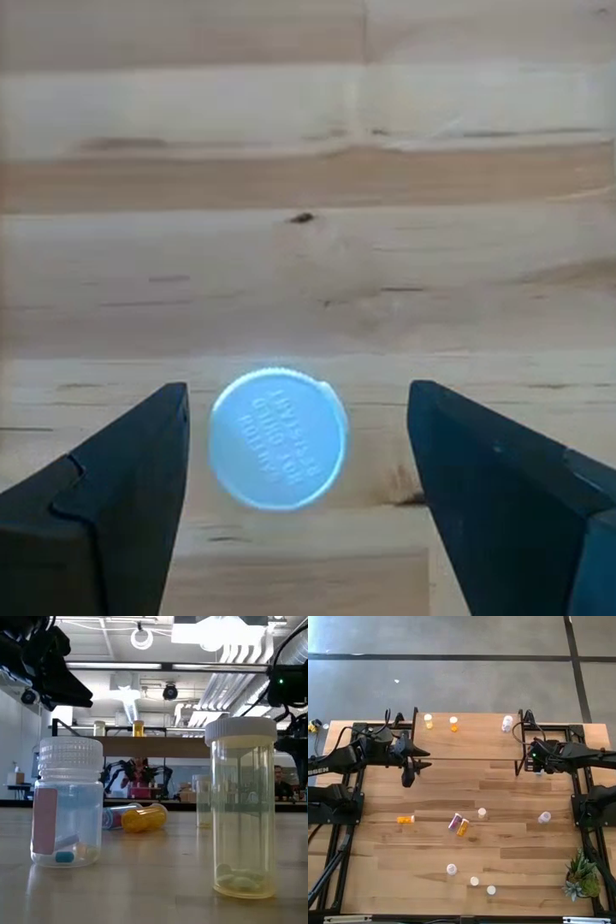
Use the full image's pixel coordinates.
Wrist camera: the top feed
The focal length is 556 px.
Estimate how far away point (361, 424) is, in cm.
16.6
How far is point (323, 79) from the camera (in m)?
0.172
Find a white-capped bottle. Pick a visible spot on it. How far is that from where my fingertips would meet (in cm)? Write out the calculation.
Where the fingertips would meet: pixel (308, 402), depth ≈ 10.9 cm
White-capped bottle: pixel (280, 438), depth ≈ 10.3 cm
Ahead = object depth - fingertip depth = 10.3 - 10.9 = -0.6 cm
Right of the fingertips ≈ -0.6 cm
Down from the fingertips ≈ 0.6 cm
Total distance = √(ahead² + right² + down²) = √((-0.6)² + (-0.6)² + 0.6²) = 1.0 cm
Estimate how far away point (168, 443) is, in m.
0.084
